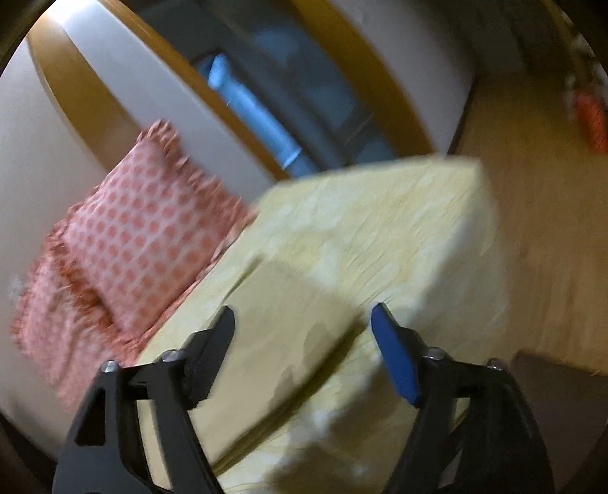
Query: Find the bed. Give the pixel, then the depth in cm.
Result: (399, 227), 16.7 cm
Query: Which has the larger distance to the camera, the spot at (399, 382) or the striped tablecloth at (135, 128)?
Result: No striped tablecloth in view
